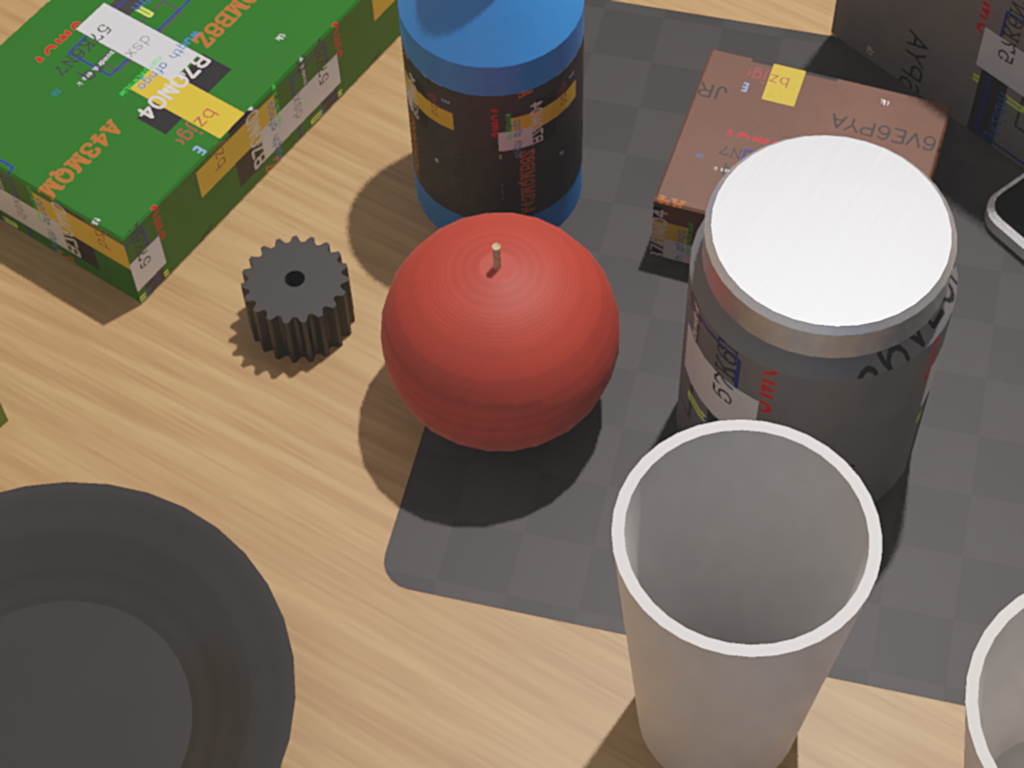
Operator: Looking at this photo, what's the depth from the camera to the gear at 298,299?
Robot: 25.6 inches
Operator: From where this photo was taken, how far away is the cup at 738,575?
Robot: 22.4 inches
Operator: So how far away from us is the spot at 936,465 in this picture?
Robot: 25.1 inches
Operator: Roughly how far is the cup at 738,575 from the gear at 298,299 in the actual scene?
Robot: 7.0 inches
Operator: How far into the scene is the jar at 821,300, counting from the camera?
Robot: 21.4 inches
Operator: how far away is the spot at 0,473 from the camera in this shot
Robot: 25.3 inches
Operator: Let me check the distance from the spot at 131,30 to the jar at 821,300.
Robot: 11.3 inches
